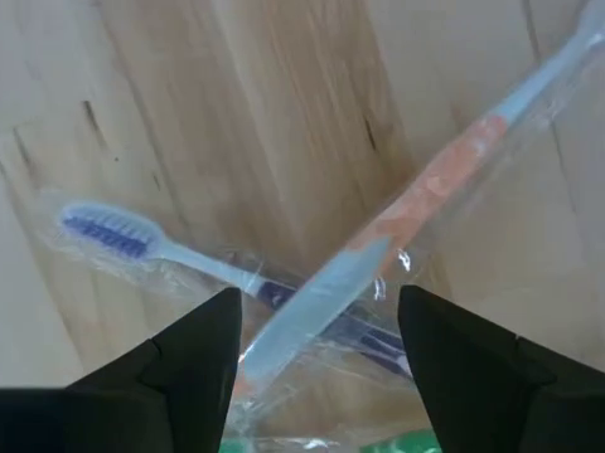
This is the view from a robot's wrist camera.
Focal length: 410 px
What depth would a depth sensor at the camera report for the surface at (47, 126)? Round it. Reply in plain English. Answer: Around 13 cm.
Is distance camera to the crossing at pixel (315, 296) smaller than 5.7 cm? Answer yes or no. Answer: no
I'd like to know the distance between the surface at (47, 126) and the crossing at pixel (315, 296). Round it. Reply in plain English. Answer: They're about 10 cm apart.
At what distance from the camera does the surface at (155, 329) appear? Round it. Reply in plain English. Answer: Approximately 14 cm.
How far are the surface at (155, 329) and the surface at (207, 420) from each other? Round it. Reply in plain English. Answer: Roughly 7 cm.
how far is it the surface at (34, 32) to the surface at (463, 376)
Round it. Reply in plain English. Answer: My estimate is 15 cm.
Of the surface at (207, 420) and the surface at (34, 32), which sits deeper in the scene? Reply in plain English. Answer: That's the surface at (34, 32).
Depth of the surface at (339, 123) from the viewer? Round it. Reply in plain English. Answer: Roughly 13 cm from the viewpoint.
